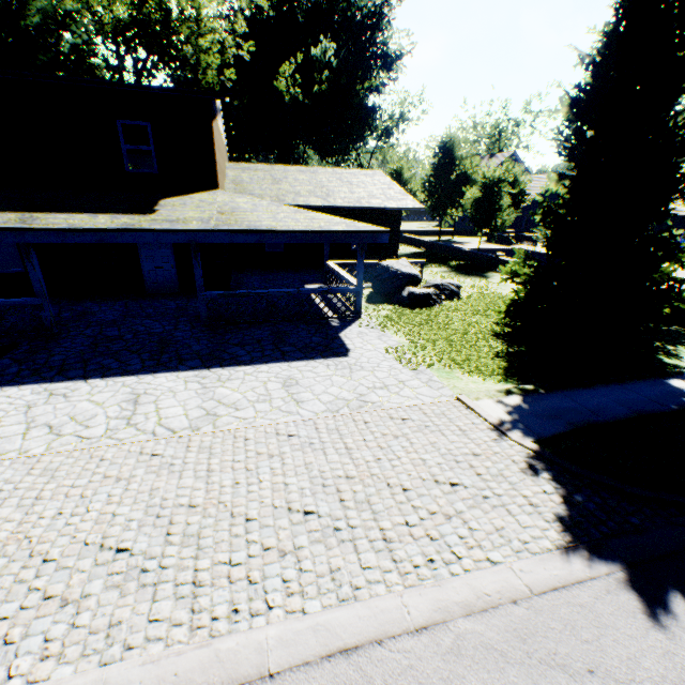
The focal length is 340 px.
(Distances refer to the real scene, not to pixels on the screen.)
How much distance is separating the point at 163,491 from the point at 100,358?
17.9ft

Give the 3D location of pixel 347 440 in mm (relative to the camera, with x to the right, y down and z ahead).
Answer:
(81, 1655, 5789)

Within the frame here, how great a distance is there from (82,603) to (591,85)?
550 inches

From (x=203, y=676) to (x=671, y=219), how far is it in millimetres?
41286

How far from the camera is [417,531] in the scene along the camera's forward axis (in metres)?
4.23

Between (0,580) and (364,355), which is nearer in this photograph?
(0,580)

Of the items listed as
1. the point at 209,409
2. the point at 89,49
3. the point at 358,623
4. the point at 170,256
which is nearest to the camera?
the point at 358,623

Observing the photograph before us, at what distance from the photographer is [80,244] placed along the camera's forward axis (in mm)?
12734

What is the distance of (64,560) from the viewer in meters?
3.73

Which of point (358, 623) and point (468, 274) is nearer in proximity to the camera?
point (358, 623)

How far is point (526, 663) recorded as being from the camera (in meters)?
3.05

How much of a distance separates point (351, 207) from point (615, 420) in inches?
601

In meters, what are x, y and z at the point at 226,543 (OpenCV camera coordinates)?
(-1.34, 2.32, 3.97)

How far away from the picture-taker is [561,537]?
4.20 meters

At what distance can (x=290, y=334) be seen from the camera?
33.8 feet

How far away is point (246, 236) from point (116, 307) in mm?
6311

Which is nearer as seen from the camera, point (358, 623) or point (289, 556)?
point (358, 623)

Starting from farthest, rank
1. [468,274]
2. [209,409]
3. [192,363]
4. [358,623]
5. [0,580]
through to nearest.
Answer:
1. [468,274]
2. [192,363]
3. [209,409]
4. [0,580]
5. [358,623]

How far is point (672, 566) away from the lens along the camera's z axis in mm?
3924

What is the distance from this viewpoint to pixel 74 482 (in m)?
4.79

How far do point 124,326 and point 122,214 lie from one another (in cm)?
327

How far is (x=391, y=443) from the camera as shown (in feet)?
18.8

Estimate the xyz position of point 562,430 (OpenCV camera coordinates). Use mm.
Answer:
(3923, 1575, 6109)
